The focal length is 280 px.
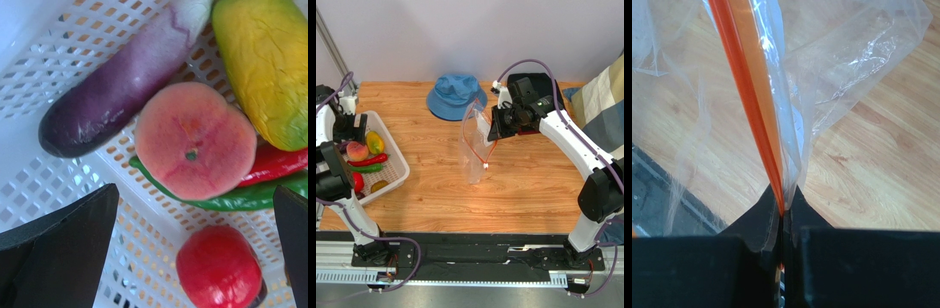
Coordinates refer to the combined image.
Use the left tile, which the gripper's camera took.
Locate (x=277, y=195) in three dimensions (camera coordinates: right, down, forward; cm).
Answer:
(6.3, 2.1, 13.5)

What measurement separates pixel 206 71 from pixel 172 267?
0.627ft

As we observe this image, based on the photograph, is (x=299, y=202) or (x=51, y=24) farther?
(x=51, y=24)

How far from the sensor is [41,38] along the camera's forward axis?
0.439 ft

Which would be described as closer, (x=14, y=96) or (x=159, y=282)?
(x=14, y=96)

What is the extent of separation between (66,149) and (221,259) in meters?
0.150

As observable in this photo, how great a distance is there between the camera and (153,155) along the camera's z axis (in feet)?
0.575

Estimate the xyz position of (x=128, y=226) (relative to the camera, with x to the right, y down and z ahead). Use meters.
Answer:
(-0.023, 0.067, 0.263)

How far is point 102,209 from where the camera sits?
0.129 meters

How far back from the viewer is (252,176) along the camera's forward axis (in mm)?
213

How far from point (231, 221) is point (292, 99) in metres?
0.166

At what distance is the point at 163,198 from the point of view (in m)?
0.276

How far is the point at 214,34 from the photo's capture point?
187 millimetres

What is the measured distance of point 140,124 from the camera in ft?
0.582

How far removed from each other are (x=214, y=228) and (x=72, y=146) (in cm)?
14.4

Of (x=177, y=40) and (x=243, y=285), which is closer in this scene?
(x=177, y=40)

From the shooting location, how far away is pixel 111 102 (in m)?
0.190
